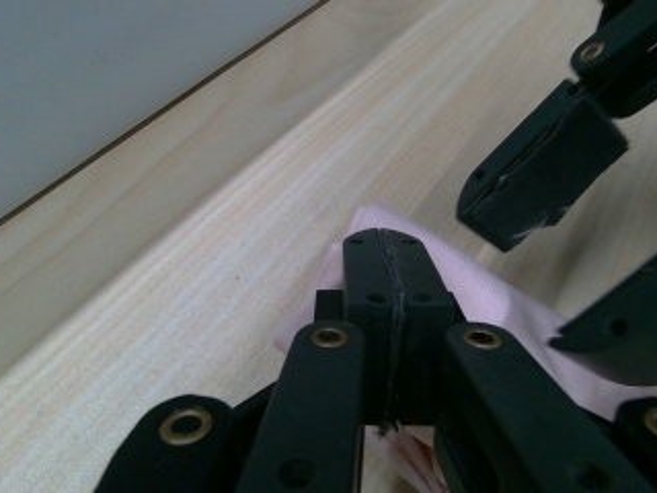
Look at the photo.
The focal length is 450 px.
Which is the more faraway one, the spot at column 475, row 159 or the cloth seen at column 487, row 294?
the spot at column 475, row 159

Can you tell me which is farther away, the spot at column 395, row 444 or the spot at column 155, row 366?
the spot at column 155, row 366

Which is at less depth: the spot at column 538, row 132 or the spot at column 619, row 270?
the spot at column 538, row 132

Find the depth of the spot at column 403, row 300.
2.6 inches

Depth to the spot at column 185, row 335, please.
4.9 inches

